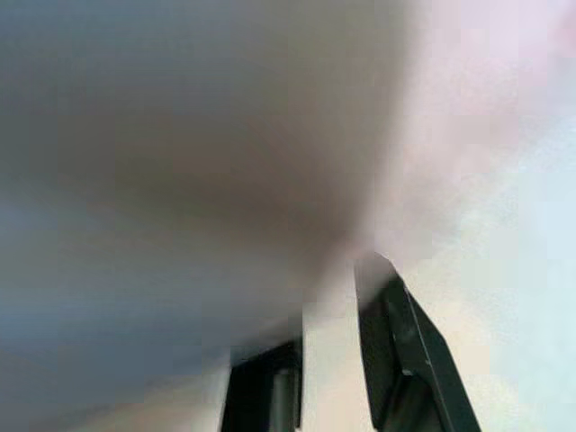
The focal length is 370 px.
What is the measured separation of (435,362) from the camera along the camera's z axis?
0.068m

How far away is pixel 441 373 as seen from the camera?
2.62 inches

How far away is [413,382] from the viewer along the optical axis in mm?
66

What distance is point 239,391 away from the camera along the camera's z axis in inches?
2.56

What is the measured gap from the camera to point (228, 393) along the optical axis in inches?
2.62

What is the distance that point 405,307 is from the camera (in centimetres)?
7.8

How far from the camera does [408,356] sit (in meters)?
0.068

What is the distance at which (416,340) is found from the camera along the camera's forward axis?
71 mm

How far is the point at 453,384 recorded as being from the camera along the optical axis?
6.6 centimetres
